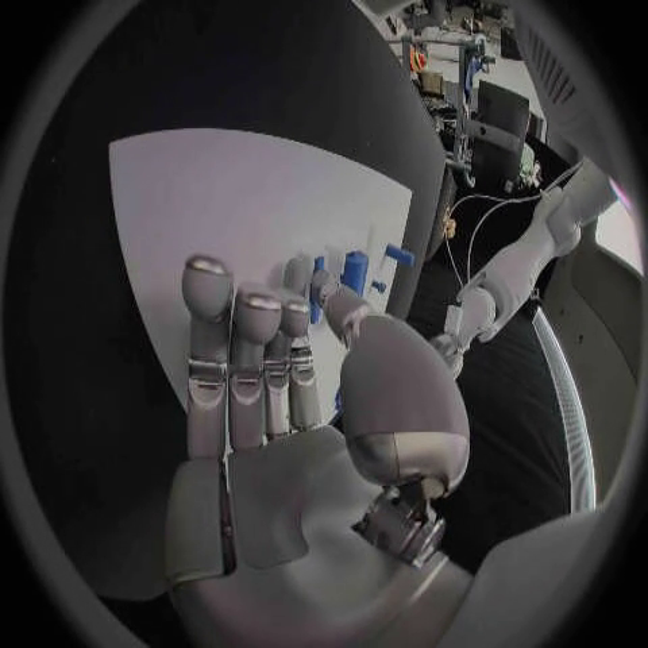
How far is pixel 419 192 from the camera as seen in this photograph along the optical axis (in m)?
0.320

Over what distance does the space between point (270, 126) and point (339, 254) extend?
0.113 meters

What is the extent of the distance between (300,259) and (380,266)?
0.169m

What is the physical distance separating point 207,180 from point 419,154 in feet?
1.193

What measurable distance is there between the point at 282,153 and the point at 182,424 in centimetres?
17.1

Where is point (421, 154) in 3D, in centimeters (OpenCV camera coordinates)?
(20.4, -26.7, 26.5)

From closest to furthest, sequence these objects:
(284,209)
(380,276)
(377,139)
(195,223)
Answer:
(195,223), (284,209), (377,139), (380,276)

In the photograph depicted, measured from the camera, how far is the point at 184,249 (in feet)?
0.247

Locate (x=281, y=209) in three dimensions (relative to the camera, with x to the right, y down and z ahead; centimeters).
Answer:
(-2.4, -6.0, 11.0)

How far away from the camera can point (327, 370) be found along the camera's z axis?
25.8cm

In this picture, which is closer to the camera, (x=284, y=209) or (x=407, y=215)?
(x=284, y=209)

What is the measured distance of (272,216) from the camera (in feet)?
0.351

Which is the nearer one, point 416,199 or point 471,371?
point 416,199

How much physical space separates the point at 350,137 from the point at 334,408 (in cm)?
36.6

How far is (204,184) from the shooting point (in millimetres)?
70

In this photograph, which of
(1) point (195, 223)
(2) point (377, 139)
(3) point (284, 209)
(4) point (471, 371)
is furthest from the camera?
(4) point (471, 371)

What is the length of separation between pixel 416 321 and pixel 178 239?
5.456 ft

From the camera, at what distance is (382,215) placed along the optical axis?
215 mm

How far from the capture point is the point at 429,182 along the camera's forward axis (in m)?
0.366

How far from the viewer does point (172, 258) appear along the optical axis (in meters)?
0.072

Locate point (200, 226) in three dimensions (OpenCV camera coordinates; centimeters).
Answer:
(-6.1, -4.0, 7.8)

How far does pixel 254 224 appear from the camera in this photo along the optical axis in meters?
0.101

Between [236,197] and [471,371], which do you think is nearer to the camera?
[236,197]
